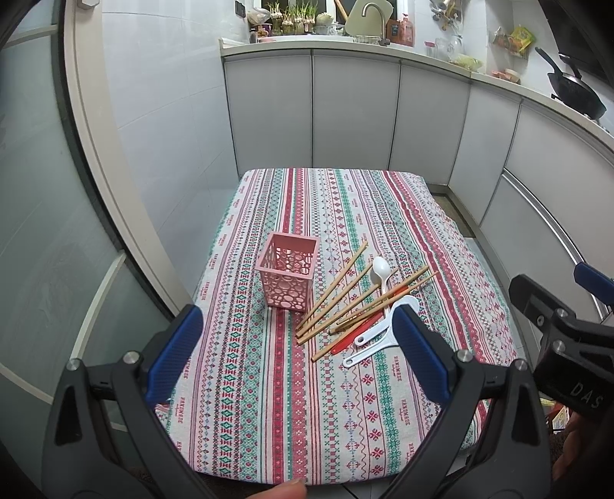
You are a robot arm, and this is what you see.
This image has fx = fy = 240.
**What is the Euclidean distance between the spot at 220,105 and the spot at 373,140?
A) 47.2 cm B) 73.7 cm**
B) 73.7 cm

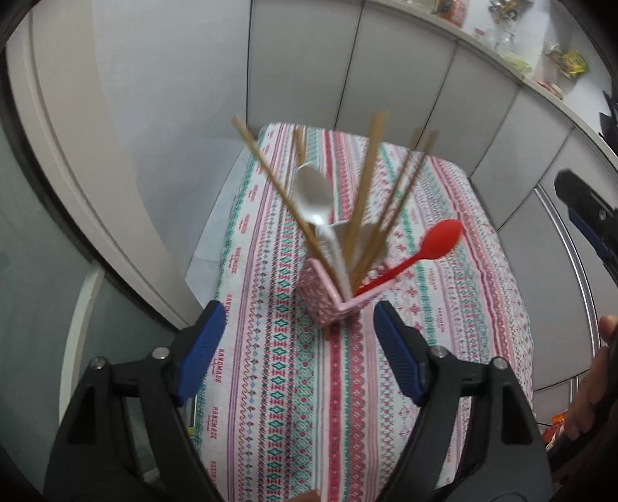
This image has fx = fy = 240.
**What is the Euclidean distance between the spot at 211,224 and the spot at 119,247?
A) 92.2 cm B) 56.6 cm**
B) 56.6 cm

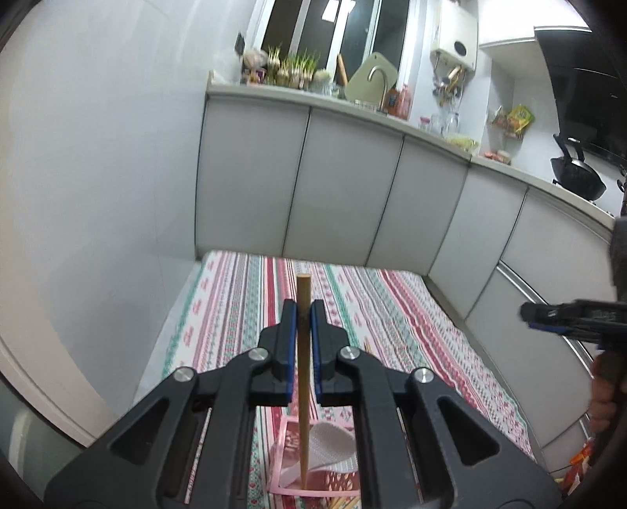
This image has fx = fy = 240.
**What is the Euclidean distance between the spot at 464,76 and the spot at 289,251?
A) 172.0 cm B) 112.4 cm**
A) 172.0 cm

